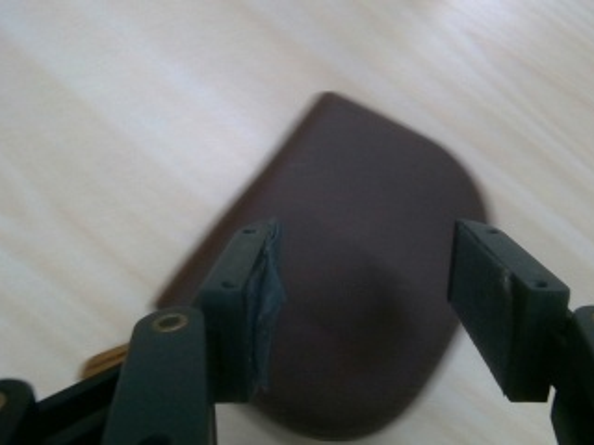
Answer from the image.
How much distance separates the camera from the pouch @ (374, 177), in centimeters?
16.5
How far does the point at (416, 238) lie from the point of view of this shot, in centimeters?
15.8
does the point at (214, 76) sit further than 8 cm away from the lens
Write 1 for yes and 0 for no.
1
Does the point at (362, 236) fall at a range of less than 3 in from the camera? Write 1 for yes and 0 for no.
0
